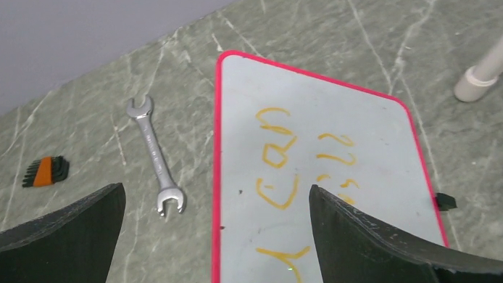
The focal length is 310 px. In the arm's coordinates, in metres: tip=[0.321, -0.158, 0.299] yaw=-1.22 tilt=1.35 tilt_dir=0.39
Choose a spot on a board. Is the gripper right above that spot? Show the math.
Board: at (308, 129)
Where the gripper would land: (246, 242)
Gap right in the image ≈ 0.064 m
Gap up in the image ≈ 0.127 m
Image right, in the arm's axes = (cos(yaw), sin(yaw)) = (cos(-1.22), sin(-1.22)) = (0.344, -0.939)
Image up, in the arm's axes = (-sin(yaw), cos(yaw)) = (0.939, 0.344)
Move = gap right × image right + gap up × image up = 0.064 × (0.344, -0.939) + 0.127 × (0.939, 0.344) = (0.141, -0.016) m
Target = tip + move = (0.321, -0.158) + (0.141, -0.016) = (0.462, -0.174) m
Length of the move = √(0.141² + (-0.016)²) = 0.142 m
Lined up (within 0.02 m)? 0.142 ≥ 0.02, so no
